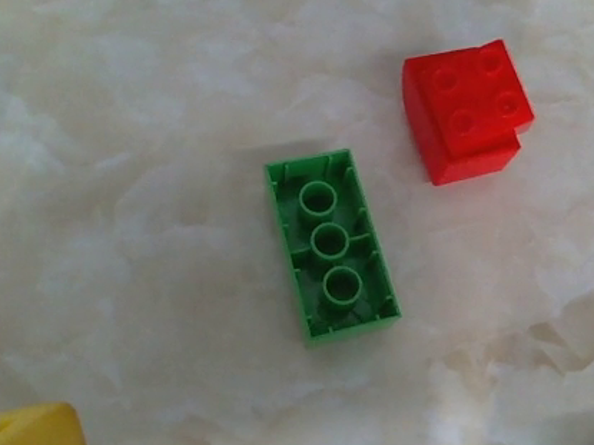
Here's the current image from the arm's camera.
Would a coin placed midway between the green brick near (329, 245) and the red brick near (468, 109) be on the left of the red brick near (468, 109) in the photo?
yes
If the green brick near (329, 245) and the red brick near (468, 109) traded places in a tray, with the red brick near (468, 109) moving to where the green brick near (329, 245) is, which way in the image would the red brick near (468, 109) move, left or right?
left
